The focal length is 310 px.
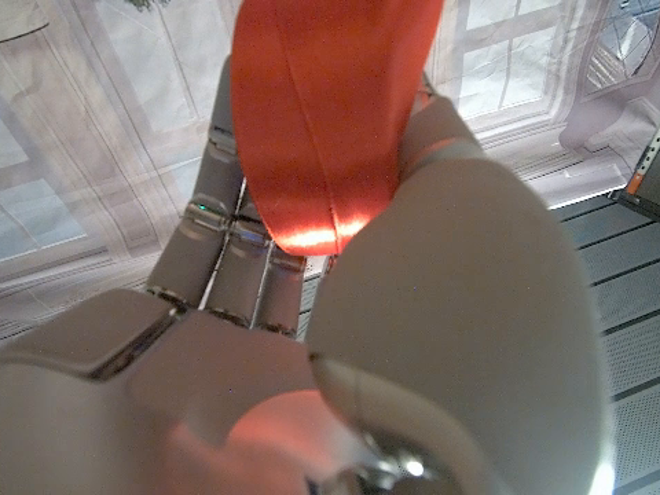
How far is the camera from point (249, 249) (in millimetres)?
104

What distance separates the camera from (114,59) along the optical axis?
1.348 ft

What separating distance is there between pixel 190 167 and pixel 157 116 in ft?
0.283

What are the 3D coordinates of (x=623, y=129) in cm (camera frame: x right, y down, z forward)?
(65.3, -24.1, 75.7)

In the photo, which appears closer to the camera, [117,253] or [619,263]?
[117,253]

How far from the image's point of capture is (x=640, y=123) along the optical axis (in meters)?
0.760

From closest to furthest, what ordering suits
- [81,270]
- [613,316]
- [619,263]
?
1. [81,270]
2. [613,316]
3. [619,263]

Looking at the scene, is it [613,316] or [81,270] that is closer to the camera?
[81,270]

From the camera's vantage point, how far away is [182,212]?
1.831 feet

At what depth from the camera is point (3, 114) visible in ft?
1.311

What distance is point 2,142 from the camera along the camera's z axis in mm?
415

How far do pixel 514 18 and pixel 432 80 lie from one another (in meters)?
0.153

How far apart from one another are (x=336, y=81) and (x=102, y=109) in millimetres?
519

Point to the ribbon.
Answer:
(326, 112)

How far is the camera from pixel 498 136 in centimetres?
67.6

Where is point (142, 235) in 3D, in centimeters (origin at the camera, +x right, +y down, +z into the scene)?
(-35.8, -2.0, 55.3)

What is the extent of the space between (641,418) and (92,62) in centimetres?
176.6

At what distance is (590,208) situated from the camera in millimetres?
1939
